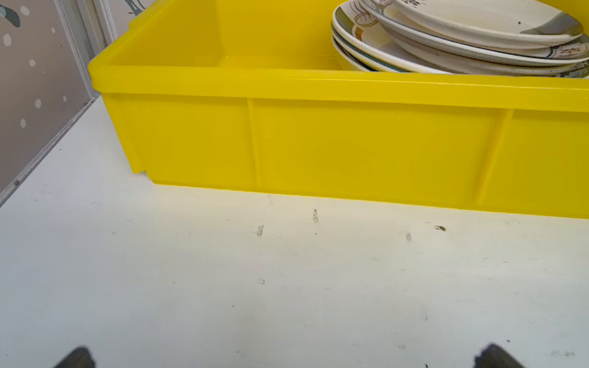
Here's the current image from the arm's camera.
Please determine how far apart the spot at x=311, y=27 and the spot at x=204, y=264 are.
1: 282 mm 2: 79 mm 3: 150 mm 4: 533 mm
1: 282 mm

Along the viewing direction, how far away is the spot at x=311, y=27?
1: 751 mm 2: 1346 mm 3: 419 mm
3: 419 mm

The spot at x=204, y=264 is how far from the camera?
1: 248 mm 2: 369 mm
1: 248 mm

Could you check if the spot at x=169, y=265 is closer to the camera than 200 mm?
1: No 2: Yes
1: No

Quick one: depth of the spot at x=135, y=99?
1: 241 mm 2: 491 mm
1: 241 mm

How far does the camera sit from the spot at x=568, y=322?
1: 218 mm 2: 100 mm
1: 218 mm

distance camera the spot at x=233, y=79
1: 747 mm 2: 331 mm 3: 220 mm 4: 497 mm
3: 220 mm

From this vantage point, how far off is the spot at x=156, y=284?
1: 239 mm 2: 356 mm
1: 239 mm

